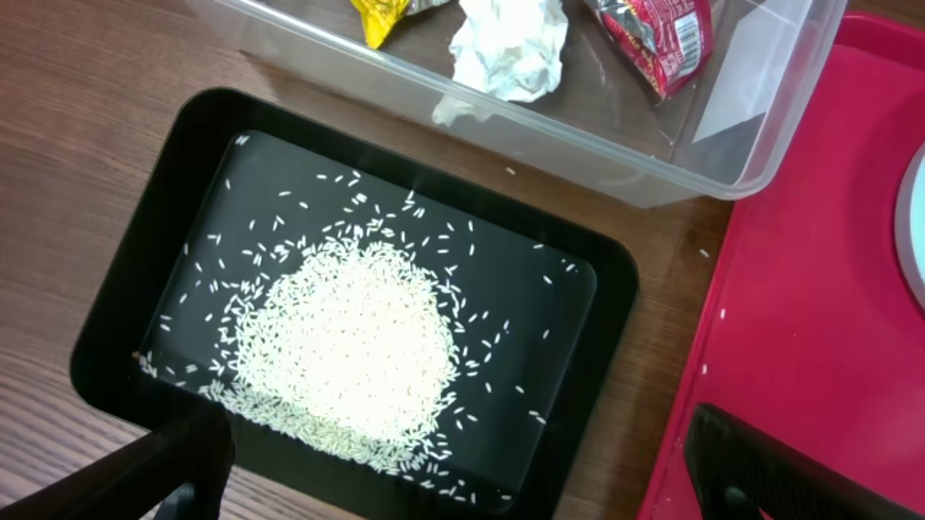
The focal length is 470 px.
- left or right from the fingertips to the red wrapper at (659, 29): Right
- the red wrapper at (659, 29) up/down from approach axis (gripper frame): 74 millimetres up
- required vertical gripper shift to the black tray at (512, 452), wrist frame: 157 millimetres down
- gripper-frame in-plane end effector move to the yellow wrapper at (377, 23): 52 millimetres left, 77 millimetres up
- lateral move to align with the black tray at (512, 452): 30 millimetres right
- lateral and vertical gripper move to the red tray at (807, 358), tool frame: 216 millimetres right, 111 millimetres down
